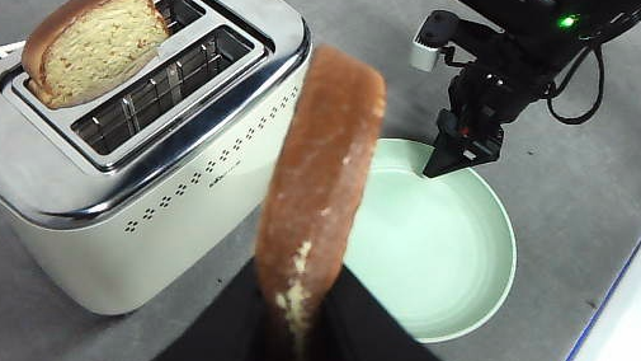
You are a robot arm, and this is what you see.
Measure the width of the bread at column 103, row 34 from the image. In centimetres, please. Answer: ~6.5 cm
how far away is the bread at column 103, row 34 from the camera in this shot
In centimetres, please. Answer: ~40.5 cm
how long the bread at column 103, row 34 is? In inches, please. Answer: ~4.1 in
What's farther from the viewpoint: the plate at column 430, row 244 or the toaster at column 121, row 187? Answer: the plate
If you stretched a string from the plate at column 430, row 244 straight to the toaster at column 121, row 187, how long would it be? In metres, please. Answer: ~0.311 m
